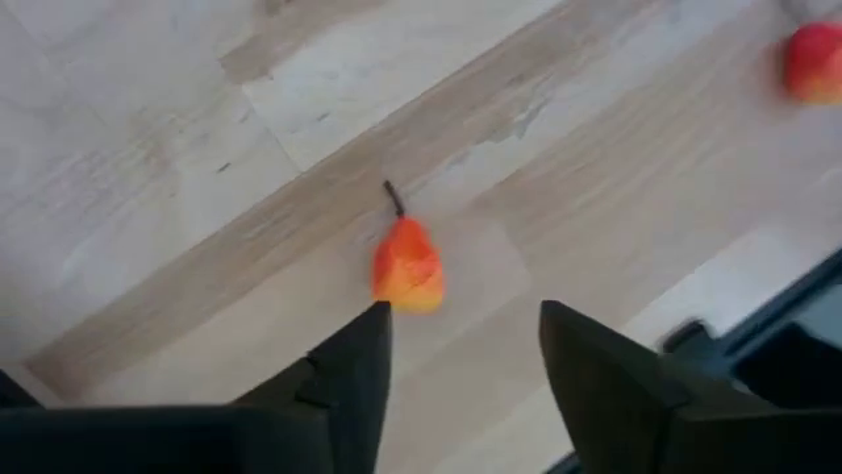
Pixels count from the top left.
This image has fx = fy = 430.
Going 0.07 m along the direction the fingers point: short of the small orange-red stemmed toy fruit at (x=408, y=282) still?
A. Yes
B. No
B. No

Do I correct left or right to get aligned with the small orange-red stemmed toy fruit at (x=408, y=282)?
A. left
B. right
A. left

